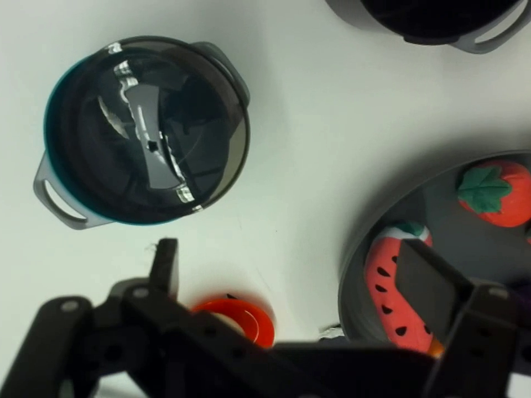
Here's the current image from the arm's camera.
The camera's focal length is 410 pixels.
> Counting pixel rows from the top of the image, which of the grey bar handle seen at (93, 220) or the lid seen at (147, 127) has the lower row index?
the lid
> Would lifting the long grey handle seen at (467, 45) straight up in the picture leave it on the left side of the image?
no
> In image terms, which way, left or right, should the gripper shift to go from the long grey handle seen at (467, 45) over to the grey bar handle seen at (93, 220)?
left
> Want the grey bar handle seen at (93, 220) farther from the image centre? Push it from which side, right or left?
right
